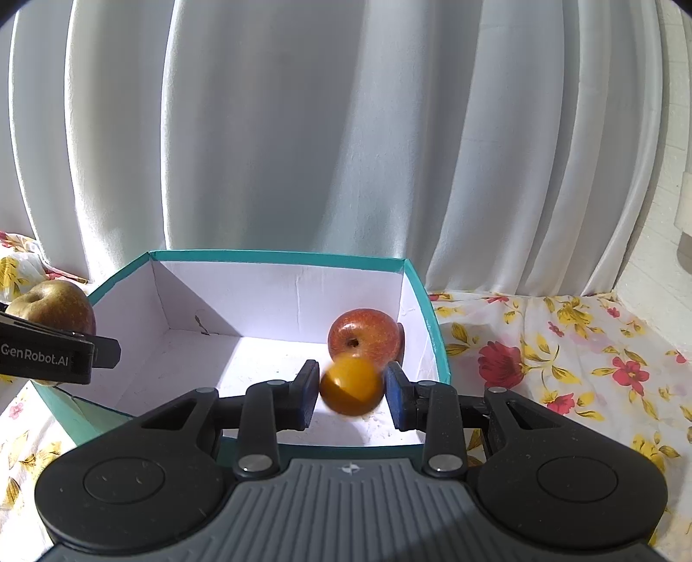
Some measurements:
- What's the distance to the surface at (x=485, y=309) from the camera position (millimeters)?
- 414 mm
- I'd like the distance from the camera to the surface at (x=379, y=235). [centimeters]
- 39.1 cm
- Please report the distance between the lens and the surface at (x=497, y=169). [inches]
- 13.5 in
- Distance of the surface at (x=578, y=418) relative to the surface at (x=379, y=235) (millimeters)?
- 311 mm
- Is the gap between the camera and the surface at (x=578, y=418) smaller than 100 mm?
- nope
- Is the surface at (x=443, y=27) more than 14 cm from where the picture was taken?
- yep
